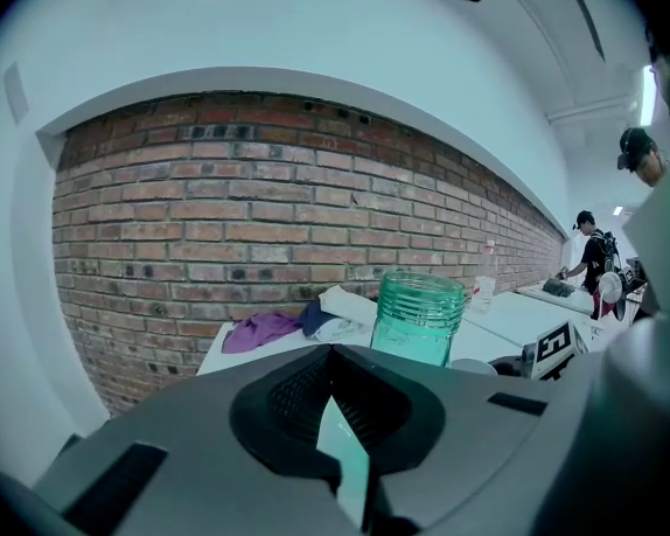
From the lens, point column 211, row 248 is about 16.7 inches away.
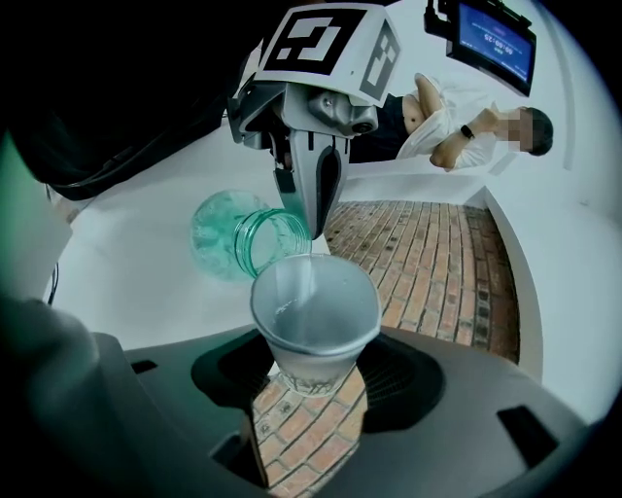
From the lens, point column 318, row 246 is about 20.0 inches away.
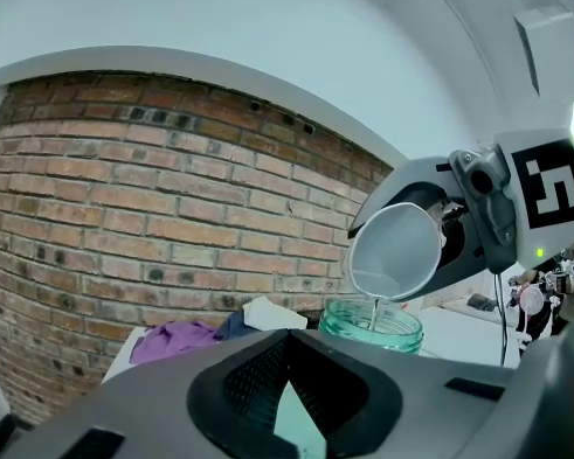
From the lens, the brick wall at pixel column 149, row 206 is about 14.7 inches away.
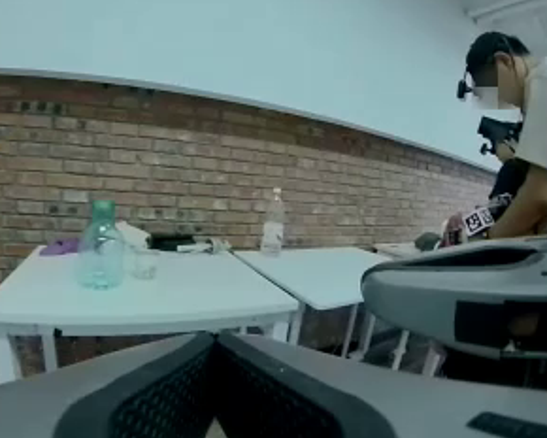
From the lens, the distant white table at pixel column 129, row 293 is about 26.6 inches away.
